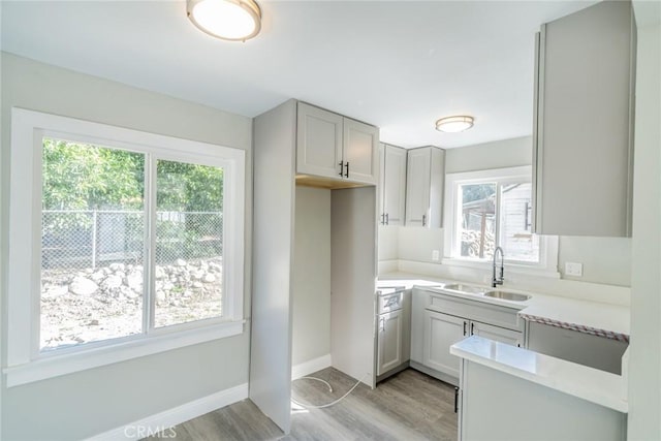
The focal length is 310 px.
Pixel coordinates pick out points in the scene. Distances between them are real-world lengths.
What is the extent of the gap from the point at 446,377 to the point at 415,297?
0.76 meters

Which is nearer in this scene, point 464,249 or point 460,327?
point 460,327

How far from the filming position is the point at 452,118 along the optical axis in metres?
2.54

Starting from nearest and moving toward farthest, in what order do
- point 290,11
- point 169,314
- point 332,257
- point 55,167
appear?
point 290,11, point 55,167, point 169,314, point 332,257

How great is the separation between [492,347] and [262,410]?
190cm

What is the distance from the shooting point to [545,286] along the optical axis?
2836 mm

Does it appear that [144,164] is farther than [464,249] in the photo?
No

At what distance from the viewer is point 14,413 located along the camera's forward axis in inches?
67.4

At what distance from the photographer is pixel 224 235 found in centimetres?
257

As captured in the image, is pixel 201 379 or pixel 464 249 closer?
pixel 201 379

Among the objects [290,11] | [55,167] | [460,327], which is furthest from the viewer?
[460,327]

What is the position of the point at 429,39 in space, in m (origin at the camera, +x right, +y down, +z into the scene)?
(0.47, -0.87, 1.48)

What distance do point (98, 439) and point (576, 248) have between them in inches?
152

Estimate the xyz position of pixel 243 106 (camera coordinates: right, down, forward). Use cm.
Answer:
(-69, -89, 242)

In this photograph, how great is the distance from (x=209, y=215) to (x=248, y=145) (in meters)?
0.69

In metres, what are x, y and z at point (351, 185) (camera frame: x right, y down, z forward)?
(0.20, -0.34, 2.95)

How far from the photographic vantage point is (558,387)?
1121mm

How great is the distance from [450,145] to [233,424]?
11.1 ft

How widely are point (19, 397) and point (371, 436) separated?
215 cm

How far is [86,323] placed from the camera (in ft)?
6.48

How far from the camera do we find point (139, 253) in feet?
7.13

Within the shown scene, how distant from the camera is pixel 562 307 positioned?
240cm

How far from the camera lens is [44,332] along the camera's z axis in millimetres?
1838
